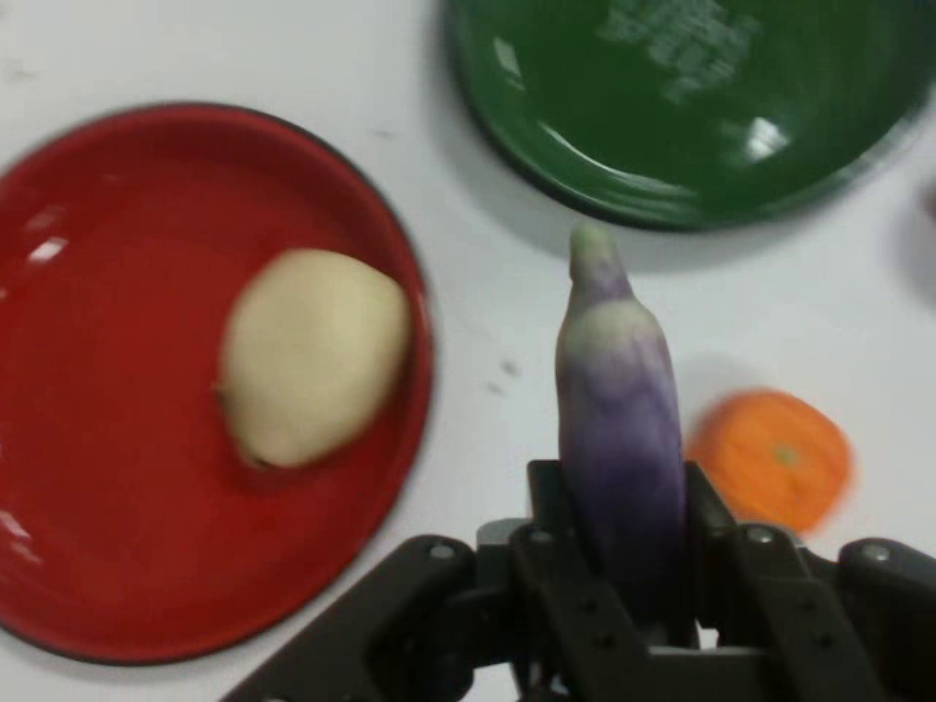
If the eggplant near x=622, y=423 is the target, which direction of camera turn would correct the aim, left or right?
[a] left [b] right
[b]
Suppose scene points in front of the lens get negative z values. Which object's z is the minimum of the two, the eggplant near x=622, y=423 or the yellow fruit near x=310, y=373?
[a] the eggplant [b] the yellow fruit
[b]
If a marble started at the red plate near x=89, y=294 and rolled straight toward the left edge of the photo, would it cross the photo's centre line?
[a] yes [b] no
[b]
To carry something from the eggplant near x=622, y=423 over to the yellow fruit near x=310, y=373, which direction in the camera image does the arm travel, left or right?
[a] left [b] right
[a]
